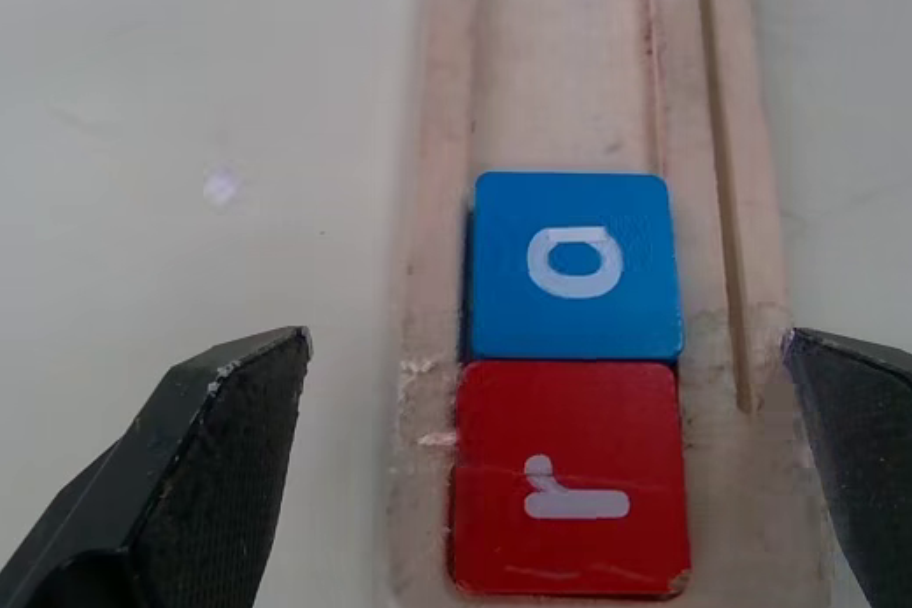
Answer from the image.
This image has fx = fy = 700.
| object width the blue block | 3.0 cm |
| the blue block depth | 10.2 cm |
